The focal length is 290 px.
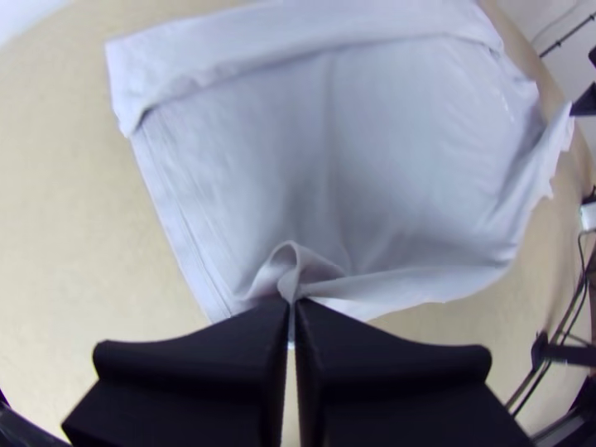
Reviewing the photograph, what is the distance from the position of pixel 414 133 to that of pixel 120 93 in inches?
11.42

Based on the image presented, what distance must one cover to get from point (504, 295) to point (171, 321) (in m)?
0.344

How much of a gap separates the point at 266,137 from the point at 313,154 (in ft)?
0.134

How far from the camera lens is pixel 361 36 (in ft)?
0.924

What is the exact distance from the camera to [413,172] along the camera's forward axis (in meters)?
0.258

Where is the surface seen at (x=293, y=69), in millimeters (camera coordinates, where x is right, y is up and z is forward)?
(-4, 150, 249)

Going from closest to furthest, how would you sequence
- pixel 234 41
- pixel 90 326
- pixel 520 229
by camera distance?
pixel 90 326, pixel 234 41, pixel 520 229

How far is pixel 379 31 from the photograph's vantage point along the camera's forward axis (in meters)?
0.291

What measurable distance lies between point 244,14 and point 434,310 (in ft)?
1.198

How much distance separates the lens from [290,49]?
254 millimetres

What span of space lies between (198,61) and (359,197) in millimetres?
198

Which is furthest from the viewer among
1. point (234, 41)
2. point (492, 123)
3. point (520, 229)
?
point (492, 123)

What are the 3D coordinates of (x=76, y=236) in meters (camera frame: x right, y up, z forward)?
(-0.177, -0.010, 0.179)

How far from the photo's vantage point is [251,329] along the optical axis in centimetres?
6.6

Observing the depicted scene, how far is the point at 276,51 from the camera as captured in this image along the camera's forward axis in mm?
249

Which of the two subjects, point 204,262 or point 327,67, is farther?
point 327,67

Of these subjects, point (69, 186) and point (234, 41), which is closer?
point (69, 186)

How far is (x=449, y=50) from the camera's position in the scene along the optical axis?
1.063ft

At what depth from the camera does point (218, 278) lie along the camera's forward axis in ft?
0.657

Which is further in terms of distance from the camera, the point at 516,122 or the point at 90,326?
the point at 516,122

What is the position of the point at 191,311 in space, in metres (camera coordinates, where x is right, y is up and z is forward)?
(-0.077, -0.064, 0.191)

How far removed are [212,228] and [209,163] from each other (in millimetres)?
51

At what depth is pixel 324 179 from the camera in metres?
0.233
